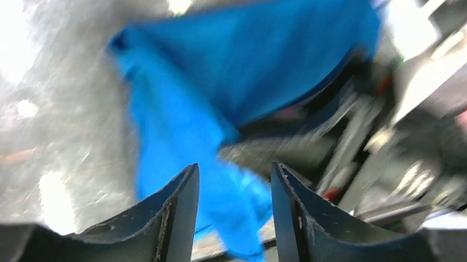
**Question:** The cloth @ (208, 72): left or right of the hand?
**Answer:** Left.

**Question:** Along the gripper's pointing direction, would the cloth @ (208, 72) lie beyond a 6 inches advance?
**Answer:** No.

